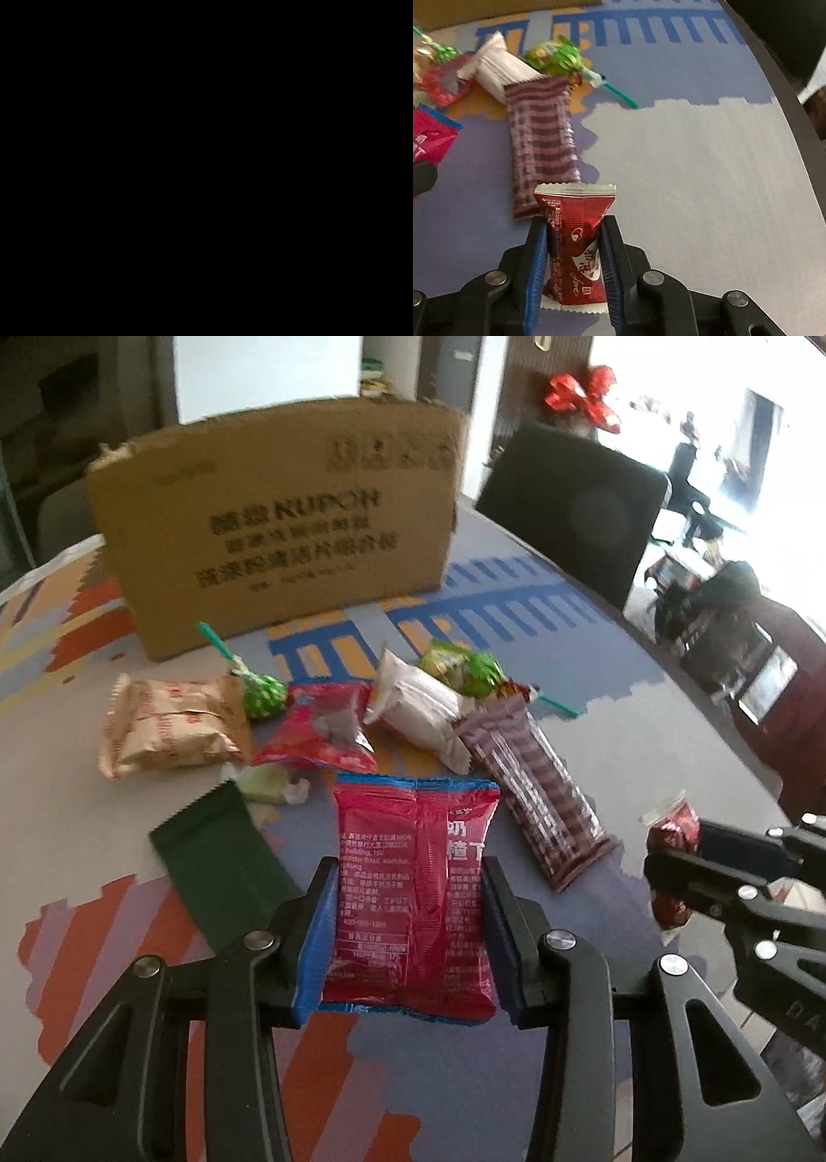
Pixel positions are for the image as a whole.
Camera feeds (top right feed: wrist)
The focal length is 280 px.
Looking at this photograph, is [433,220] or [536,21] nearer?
[433,220]

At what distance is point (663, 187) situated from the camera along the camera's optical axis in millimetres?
174

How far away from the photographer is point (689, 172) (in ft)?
0.586

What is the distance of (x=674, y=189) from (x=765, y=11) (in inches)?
24.79

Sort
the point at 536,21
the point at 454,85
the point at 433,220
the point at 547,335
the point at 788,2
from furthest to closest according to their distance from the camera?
the point at 788,2
the point at 536,21
the point at 454,85
the point at 433,220
the point at 547,335

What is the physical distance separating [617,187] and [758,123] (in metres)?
0.120

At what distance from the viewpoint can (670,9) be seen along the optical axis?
26.7 centimetres

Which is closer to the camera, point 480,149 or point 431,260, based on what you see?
point 431,260

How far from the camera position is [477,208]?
0.164 m

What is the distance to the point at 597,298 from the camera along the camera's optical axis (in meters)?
0.114

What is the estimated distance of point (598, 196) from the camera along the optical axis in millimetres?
116

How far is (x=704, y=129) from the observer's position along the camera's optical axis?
7.66 inches

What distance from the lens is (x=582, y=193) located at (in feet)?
0.379

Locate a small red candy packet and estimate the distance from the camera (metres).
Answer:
(574, 245), 0.109 metres

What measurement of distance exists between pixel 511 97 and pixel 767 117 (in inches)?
7.61

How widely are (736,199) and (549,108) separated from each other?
133 mm

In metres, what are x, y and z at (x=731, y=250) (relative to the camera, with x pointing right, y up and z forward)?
(0.068, -0.049, 0.155)

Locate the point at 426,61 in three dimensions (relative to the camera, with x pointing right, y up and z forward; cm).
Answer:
(-18.5, 10.3, 21.4)
